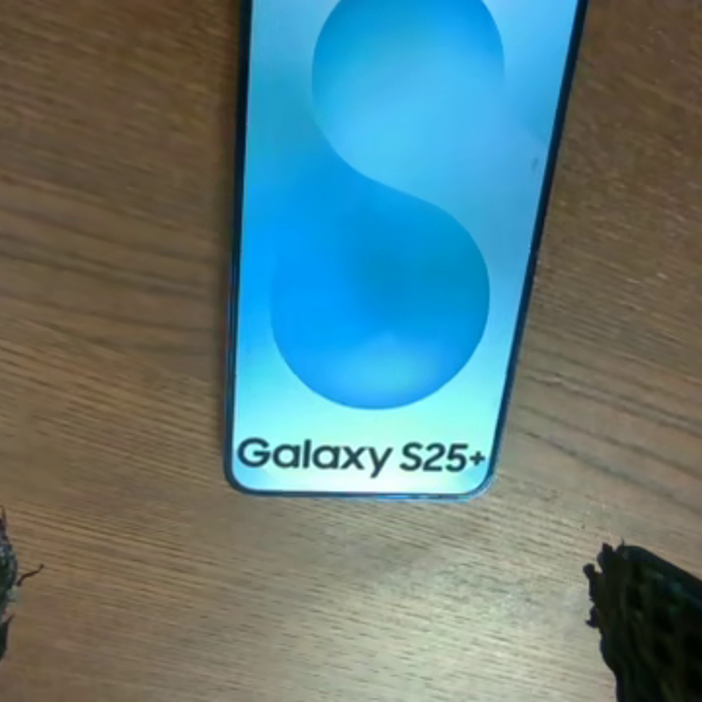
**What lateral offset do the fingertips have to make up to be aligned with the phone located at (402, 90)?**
Right by 2.1 cm

